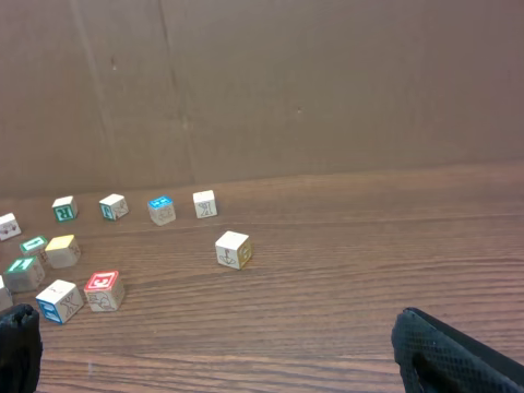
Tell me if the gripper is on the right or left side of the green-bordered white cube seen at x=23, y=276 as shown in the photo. right
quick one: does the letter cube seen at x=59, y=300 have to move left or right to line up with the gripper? right
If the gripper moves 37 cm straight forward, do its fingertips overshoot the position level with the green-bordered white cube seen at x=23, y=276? Yes
